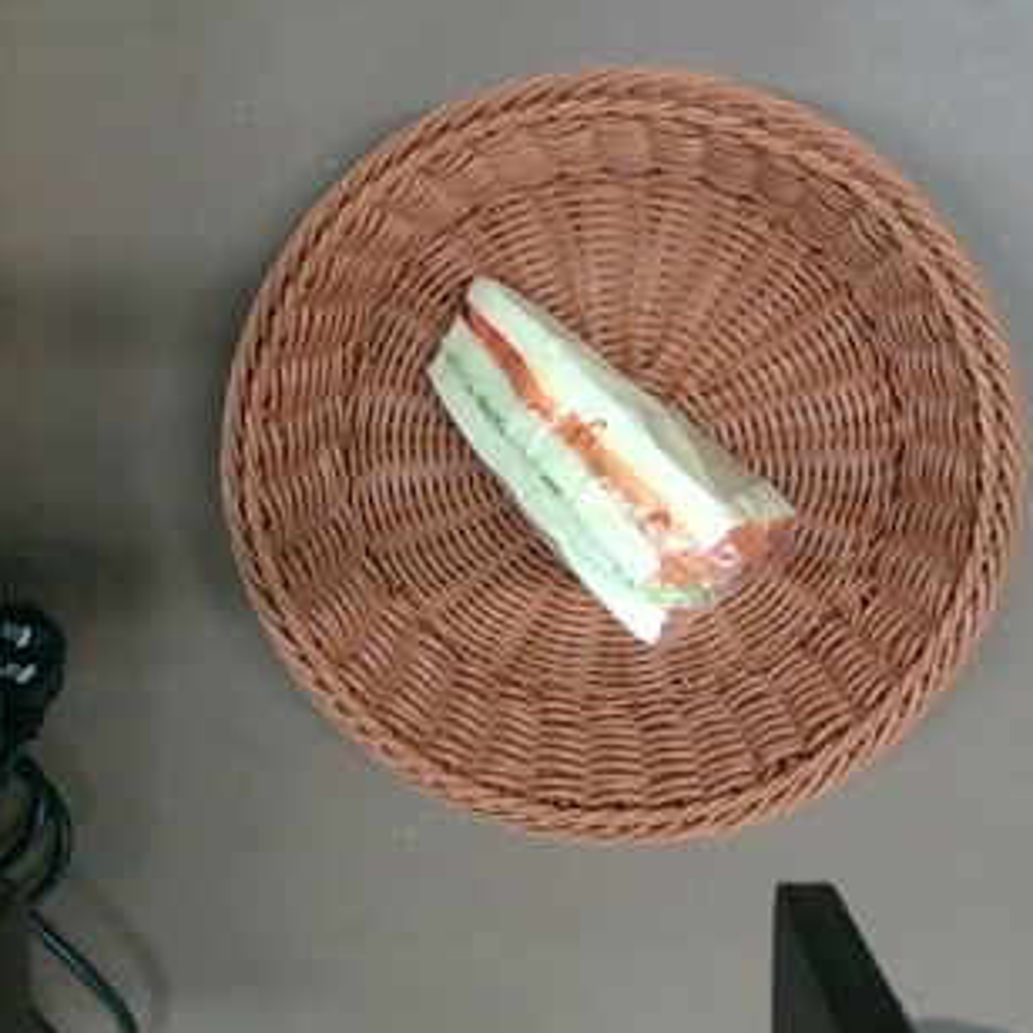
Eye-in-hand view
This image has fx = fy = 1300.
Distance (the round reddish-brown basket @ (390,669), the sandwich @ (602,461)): 5.9 inches
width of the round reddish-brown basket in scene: 11.4 inches
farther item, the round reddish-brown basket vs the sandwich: the round reddish-brown basket
